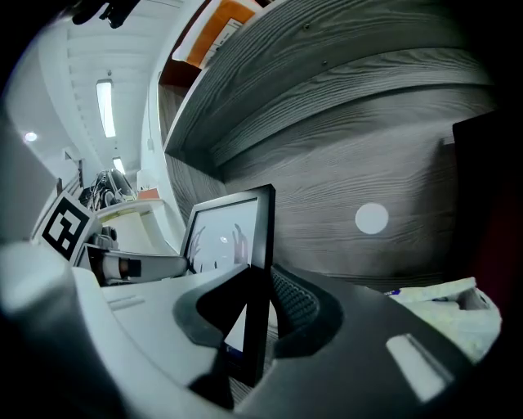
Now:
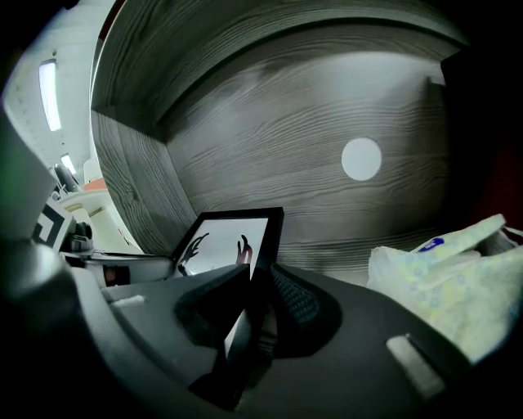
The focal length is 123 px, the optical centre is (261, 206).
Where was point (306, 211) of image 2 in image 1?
[327, 251]
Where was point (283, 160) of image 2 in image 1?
[312, 214]
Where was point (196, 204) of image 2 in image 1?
hidden
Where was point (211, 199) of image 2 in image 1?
hidden
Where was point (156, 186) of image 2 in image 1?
hidden
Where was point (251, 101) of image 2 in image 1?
[292, 169]
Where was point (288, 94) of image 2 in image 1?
[319, 168]
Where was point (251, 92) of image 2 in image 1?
[293, 163]
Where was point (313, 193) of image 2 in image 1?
[332, 239]
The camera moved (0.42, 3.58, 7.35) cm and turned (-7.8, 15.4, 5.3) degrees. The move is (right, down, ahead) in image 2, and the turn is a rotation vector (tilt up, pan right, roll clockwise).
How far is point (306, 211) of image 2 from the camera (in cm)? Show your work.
Same point in image 1: (327, 251)
Lens distortion: too large to triangulate
Estimated depth ~ 16.4 cm
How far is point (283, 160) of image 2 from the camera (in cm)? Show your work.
Same point in image 1: (312, 214)
Lens distortion: small
Corrected for the turn = (312, 214) rotated by (7.8, -15.4, -5.3) degrees = (276, 194)
Shift in y = 194 - 160 = 34 px
Pixels from centre = 194 - 206 = -12 px
Depth = (focal length * move down - pixels from centre * move ahead) / shift = (123 * 3.58 - (-12) * 7.35) / 34 = (440.34 - (-88.2)) / 34 = 528.54 / 34 = 15.5 cm
